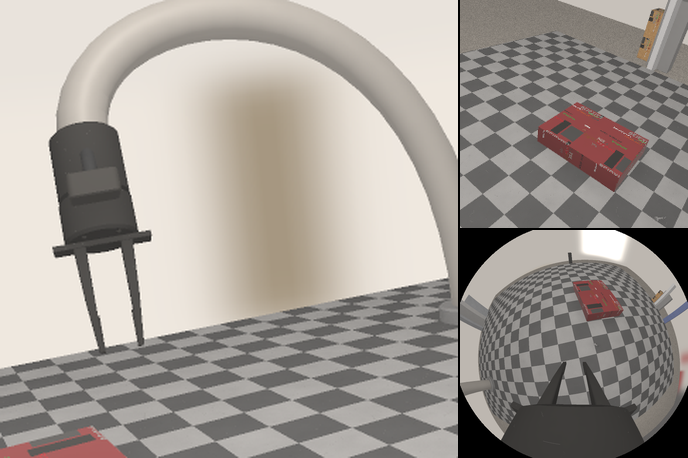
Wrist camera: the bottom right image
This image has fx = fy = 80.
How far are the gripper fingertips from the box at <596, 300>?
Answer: Approx. 7.9 in
